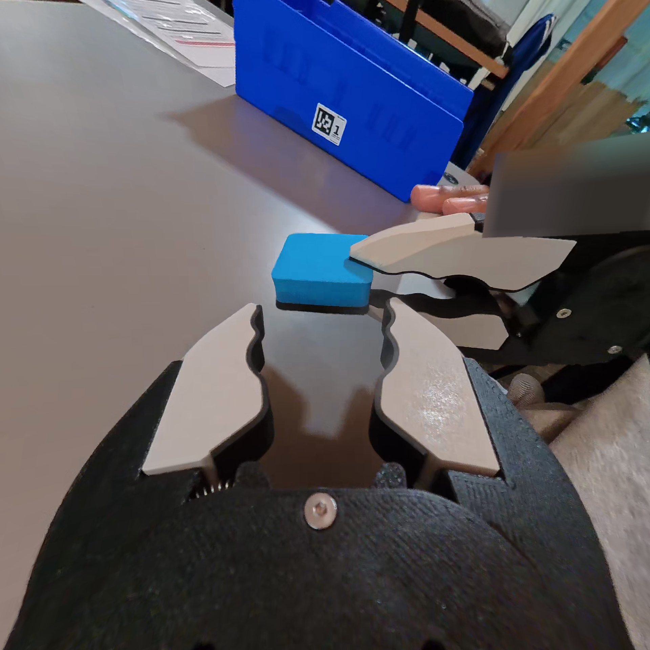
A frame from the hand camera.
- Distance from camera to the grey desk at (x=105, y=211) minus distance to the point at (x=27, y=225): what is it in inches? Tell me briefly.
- 1.0 in farther.
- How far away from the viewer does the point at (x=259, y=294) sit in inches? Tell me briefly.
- The point at (x=259, y=294) sits about 8.0 in away.
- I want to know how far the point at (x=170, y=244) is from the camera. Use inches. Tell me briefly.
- I'd say 7.8 in.
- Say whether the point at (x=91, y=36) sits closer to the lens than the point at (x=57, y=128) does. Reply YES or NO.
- NO.
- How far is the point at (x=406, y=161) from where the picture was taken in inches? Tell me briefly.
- Its depth is about 12.8 in.
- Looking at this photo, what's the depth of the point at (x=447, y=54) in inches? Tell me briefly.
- Somewhere near 47.3 in.
